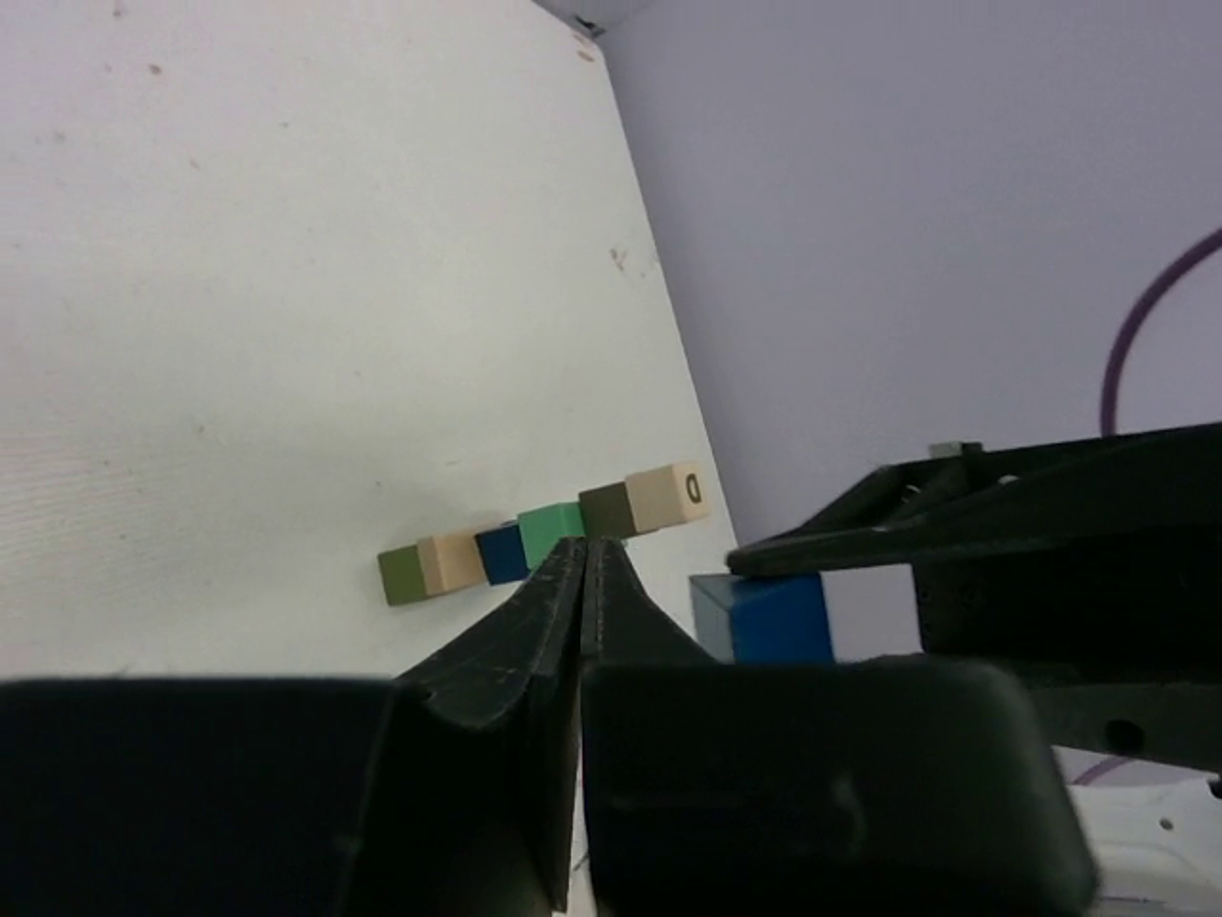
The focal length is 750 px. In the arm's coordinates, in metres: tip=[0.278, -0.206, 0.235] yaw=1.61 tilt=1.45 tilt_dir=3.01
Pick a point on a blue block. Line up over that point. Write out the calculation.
Blue block: pixel (749, 619)
Spot straight below the gripper: (56, 721)
Error right in the image ≈ 0.050 m
Error up in the image ≈ 0.004 m
Image right, in the arm's axes = (cos(yaw), sin(yaw)) = (cos(1.61), sin(1.61)) = (-0.039, 0.999)
Image up, in the arm's axes = (-sin(yaw), cos(yaw)) = (-0.999, -0.039)
Move = error right · image right + error up · image up = 0.050 · (-0.039, 0.999) + 0.004 · (-0.999, -0.039) = (-0.006, 0.050) m
Target = tip + move = (0.278, -0.206) + (-0.006, 0.050) = (0.272, -0.156) m
Distance to move = √((-0.006)² + 0.050²) = 0.050 m
Lined up before moving (within 0.02 m)? 0.050 ≥ 0.02, so no
